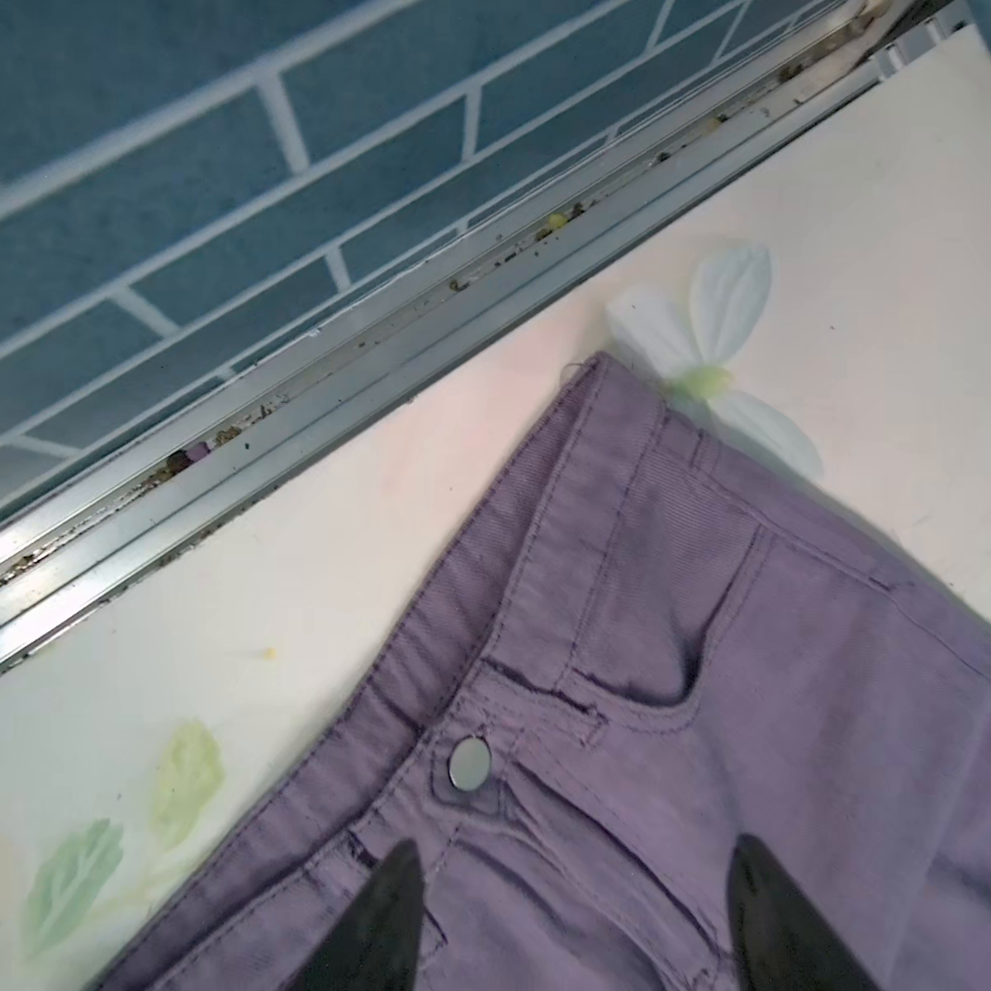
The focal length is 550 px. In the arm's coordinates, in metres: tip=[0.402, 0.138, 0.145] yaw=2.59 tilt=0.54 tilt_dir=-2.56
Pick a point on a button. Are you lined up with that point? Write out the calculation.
Button: at (470, 758)
Going straight down, the gripper lands at: (486, 671)
Error right in the picture ≈ -0.007 m
Error up in the picture ≈ -0.032 m
Picture right, in the arm's axes = (cos(yaw), sin(yaw)) = (cos(2.59), sin(2.59)) = (-0.852, 0.524)
Picture up, in the arm's axes = (-sin(yaw), cos(yaw)) = (-0.524, -0.852)
Move = error right × picture right + error up × picture up = -0.007 × (-0.852, 0.524) + (-0.032) × (-0.524, -0.852) = (0.023, 0.024) m
Goal = tip + move = (0.402, 0.138) + (0.023, 0.024) = (0.425, 0.162) m
Length of the move = √(0.023² + 0.024²) = 0.033 m
Lined up (within 0.02 m)? 0.033 ≥ 0.02, so no
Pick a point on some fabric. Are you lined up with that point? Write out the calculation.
Fabric: at (706, 672)
Going straight down, the gripper lands at: (486, 671)
Error right in the picture ≈ 0.097 m
Error up in the picture ≈ -0.005 m
Picture right, in the arm's axes = (cos(yaw), sin(yaw)) = (cos(2.59), sin(2.59)) = (-0.852, 0.524)
Picture up, in the arm's axes = (-sin(yaw), cos(yaw)) = (-0.524, -0.852)
Move = error right × picture right + error up × picture up = 0.097 × (-0.852, 0.524) + (-0.005) × (-0.524, -0.852) = (-0.080, 0.055) m
Goal = tip + move = (0.402, 0.138) + (-0.080, 0.055) = (0.322, 0.193) m
Length of the move = √((-0.080)² + 0.055²) = 0.097 m
Lined up (within 0.02 m)? 0.097 ≥ 0.02, so no
